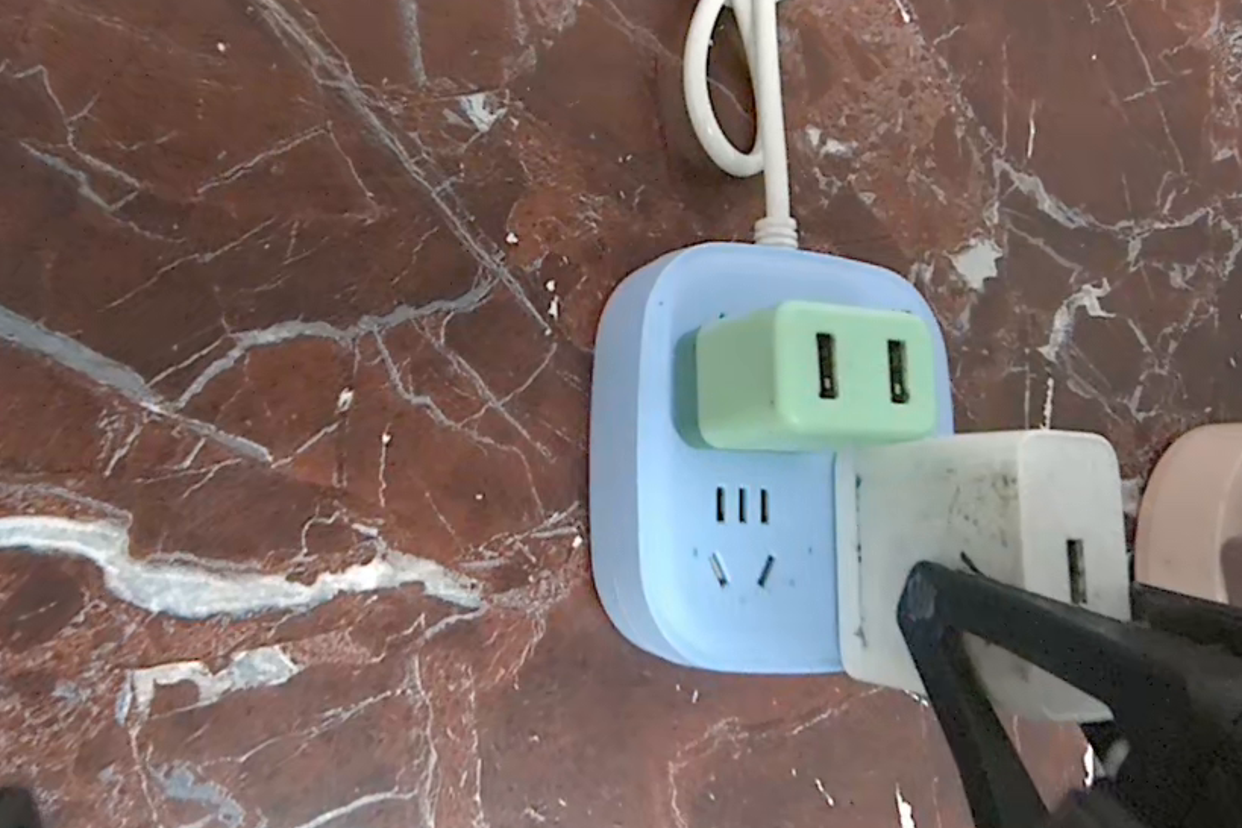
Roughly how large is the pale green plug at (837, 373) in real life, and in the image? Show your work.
Actual size ≈ 5.4 cm
Edges: (695, 381), (936, 368)
Apparent size = sqrt((936 - 695)^2 + (381 - 368)^2) = 241 px
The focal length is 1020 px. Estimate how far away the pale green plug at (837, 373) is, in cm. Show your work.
Depth = focal length * actual size / apparent size = 1020 * 5.4 / 241 = 22.9 cm
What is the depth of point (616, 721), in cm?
25.8
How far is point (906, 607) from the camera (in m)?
0.222
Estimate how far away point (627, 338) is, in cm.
25.4
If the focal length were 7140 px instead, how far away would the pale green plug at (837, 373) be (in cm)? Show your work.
Depth = focal length * actual size / apparent size = 7140 * 5.4 / 241 = 160.0 cm
